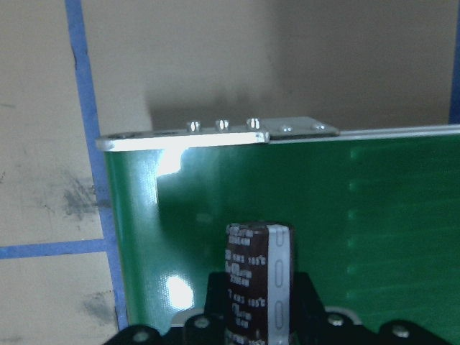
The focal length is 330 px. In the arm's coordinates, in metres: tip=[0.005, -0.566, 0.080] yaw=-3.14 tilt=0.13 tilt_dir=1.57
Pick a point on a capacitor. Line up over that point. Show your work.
Capacitor: at (259, 267)
Where the gripper would land: (257, 293)
Gap right in the image ≈ -0.002 m
Gap up in the image ≈ 0.028 m
Image right, in the arm's axes = (cos(yaw), sin(yaw)) = (cos(-3.14), sin(-3.14)) = (-1.000, -0.002)
Image up, in the arm's axes = (-sin(yaw), cos(yaw)) = (0.002, -1.000)
Move = gap right × image right + gap up × image up = -0.002 × (-1.000, -0.002) + 0.028 × (0.002, -1.000) = (0.002, -0.028) m
New position = tip + move = (0.005, -0.566) + (0.002, -0.028) = (0.007, -0.594) m
Length of the move = √(0.002² + (-0.028)²) = 0.028 m
Lined up before the move (within 0.02 m)? 0.028 ≥ 0.02, so no
